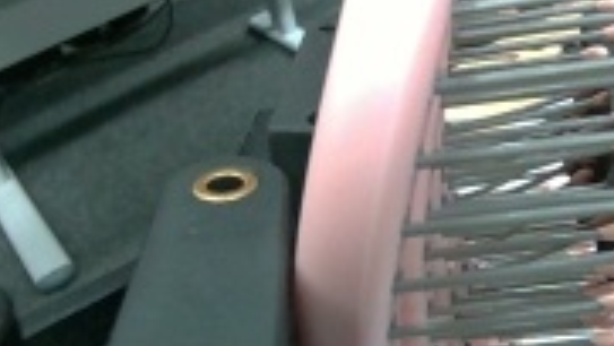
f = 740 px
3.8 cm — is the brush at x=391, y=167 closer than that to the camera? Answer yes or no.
no

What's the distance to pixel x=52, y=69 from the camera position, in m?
2.014

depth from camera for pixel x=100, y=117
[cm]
180.4

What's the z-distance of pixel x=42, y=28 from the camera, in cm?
157.7

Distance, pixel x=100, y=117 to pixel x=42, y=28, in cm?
28.5

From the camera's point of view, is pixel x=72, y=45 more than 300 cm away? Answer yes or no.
no

